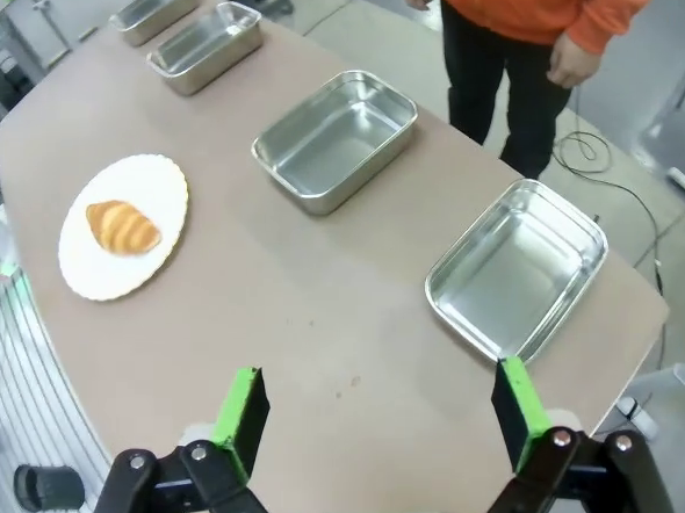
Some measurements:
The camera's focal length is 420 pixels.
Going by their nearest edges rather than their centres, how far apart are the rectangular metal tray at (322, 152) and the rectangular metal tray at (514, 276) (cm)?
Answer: 12.6
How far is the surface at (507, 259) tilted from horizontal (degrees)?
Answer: 0
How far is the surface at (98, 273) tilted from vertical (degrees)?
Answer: 79
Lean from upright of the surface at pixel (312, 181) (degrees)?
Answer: 89
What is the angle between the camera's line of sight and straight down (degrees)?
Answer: 25
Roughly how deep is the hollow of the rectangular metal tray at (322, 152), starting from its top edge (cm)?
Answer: 5.1
